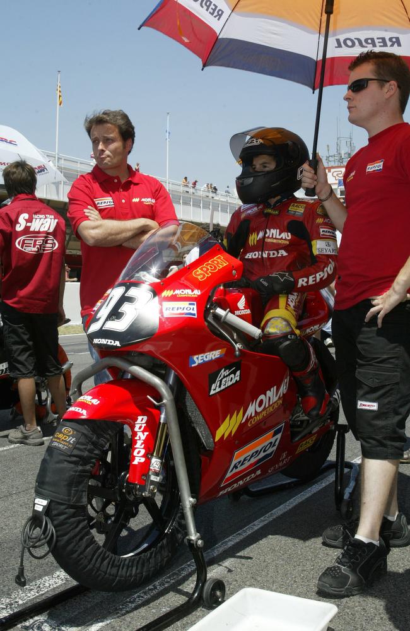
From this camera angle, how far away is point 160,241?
2.95 metres

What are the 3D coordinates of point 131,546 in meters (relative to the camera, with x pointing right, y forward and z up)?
(-0.35, 3.24, -1.12)

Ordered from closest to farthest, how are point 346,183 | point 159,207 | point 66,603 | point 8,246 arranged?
1. point 66,603
2. point 346,183
3. point 159,207
4. point 8,246

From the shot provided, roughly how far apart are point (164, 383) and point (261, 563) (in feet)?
3.50

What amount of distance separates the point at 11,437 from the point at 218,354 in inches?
130

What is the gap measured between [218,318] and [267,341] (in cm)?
53

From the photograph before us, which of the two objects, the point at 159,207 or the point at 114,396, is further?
the point at 159,207

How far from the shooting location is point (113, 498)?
8.67ft

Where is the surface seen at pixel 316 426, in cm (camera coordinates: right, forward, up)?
(61, 365, -60)

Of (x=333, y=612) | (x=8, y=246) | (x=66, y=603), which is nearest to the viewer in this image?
(x=333, y=612)

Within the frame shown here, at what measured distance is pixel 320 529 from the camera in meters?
3.55

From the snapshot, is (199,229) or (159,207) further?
(159,207)

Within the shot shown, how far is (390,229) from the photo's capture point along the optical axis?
307 centimetres

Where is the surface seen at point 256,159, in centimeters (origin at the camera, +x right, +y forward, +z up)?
(29, 380, 88)

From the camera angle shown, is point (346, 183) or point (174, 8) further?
point (174, 8)

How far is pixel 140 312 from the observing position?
2613 millimetres

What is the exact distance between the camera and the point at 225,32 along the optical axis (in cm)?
446

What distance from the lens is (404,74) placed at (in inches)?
125

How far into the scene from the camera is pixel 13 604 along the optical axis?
271cm

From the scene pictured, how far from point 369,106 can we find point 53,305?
3.31 meters

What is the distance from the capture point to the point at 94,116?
3.95m

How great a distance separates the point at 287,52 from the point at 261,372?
2352 mm

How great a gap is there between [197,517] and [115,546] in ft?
3.24
